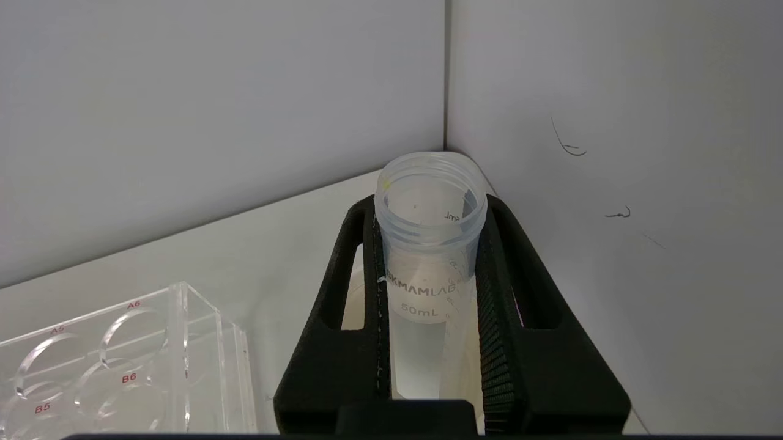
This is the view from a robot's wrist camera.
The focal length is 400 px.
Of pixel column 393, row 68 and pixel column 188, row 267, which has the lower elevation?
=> pixel column 188, row 267
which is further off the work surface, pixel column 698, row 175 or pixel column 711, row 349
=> pixel column 698, row 175
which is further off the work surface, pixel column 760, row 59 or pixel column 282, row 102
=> pixel column 760, row 59
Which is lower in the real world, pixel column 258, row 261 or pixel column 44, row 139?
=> pixel column 258, row 261
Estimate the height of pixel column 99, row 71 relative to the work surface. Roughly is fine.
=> 13 centimetres
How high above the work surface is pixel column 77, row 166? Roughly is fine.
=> 8 centimetres
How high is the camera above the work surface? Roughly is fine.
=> 24 centimetres
